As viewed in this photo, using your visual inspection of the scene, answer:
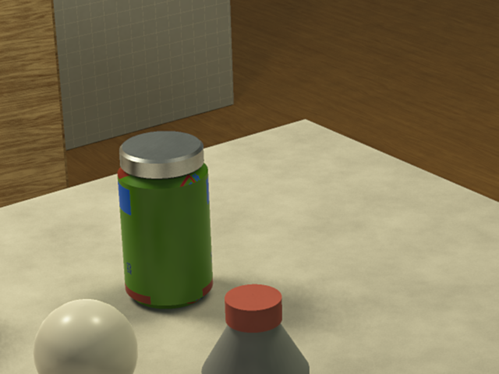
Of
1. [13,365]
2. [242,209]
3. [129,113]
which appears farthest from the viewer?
[129,113]

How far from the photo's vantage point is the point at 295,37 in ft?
13.255

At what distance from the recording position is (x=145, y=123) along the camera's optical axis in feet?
11.196

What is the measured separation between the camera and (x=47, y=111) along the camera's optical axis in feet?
7.495

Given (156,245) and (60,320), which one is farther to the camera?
(156,245)

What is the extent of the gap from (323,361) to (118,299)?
177 mm

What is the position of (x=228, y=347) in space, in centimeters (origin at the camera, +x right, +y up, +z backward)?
(-1.1, -8.4, -77.7)

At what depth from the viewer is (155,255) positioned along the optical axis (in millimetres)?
1051

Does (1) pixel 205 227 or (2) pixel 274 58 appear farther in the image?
(2) pixel 274 58

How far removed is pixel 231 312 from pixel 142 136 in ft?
1.058

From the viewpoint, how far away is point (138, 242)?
105.3 cm

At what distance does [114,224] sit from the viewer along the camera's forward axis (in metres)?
1.213

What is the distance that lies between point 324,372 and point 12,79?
1353 millimetres

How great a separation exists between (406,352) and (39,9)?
4.398 ft

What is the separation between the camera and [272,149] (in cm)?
135.5

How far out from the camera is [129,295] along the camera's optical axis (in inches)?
42.55

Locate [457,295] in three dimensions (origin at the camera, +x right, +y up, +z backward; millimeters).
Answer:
(151, -79, -1080)
